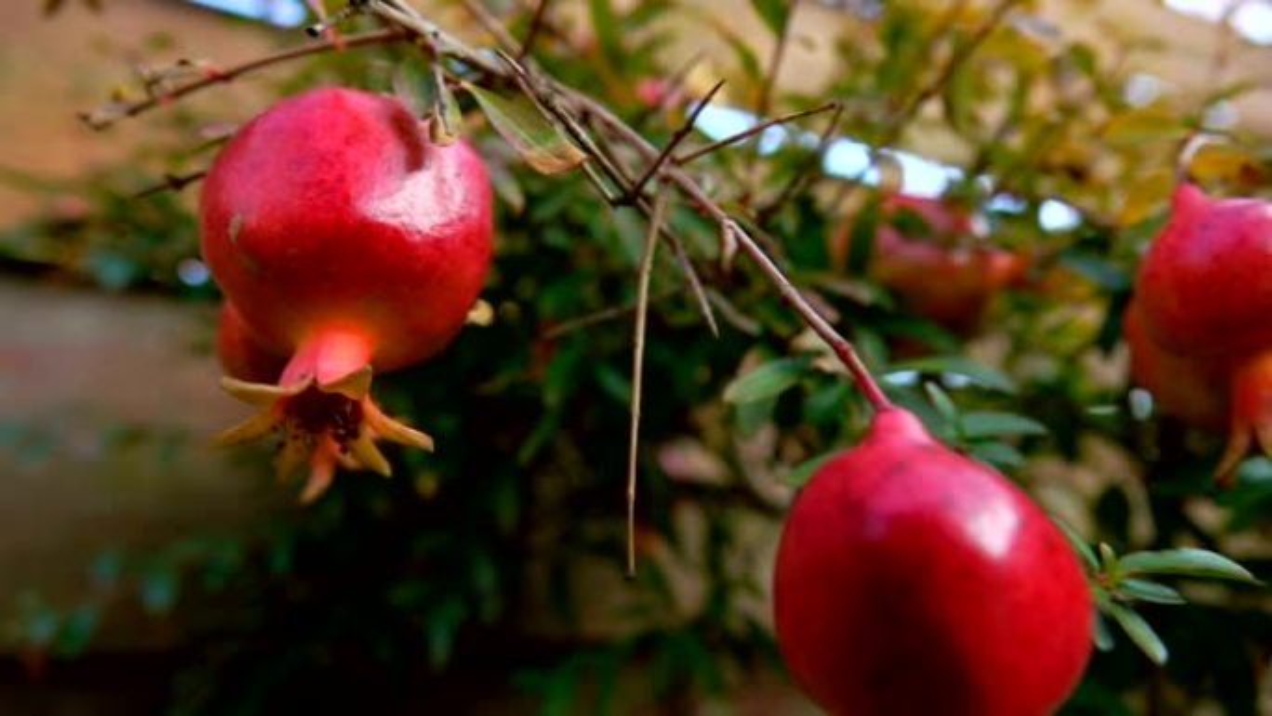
Q: What distance is the spot at pixel (x=923, y=519) from the camera at? I need it in mm. Just the number.
A: 323
Q: distance camera the pomegranate at pixel (x=343, y=265)
I need it in mm. Just the number.
A: 360
Q: The thorny branch at pixel (x=225, y=77) is how far from the thin twig at pixel (x=638, y=378)? I need it in mm. Just the number.
A: 115
Q: How far into the scene is the thin twig at pixel (x=638, y=378), counting from the camera? I need it in mm. Just the number.
A: 366
